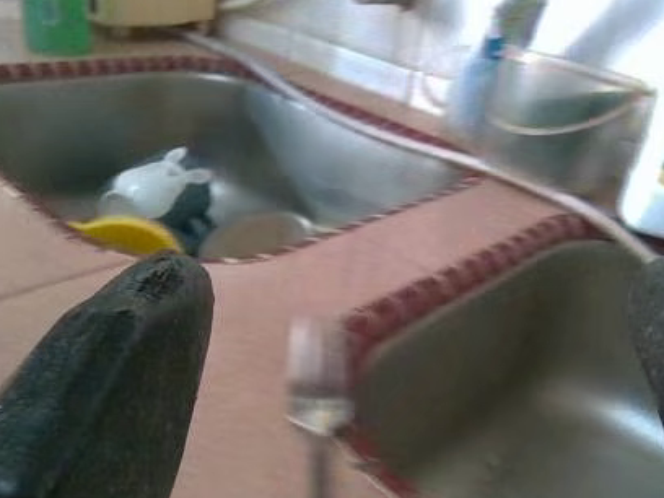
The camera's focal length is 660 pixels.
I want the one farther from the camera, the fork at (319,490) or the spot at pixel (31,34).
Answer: The spot at pixel (31,34).
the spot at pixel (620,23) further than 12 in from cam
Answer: Yes.
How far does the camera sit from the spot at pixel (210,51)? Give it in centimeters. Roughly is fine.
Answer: Roughly 76 cm.
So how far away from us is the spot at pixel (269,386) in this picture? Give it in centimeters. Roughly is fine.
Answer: Roughly 26 cm.
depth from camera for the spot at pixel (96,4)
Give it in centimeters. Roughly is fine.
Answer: Roughly 70 cm.
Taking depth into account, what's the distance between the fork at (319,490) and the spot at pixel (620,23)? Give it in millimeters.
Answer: Roughly 446 mm.
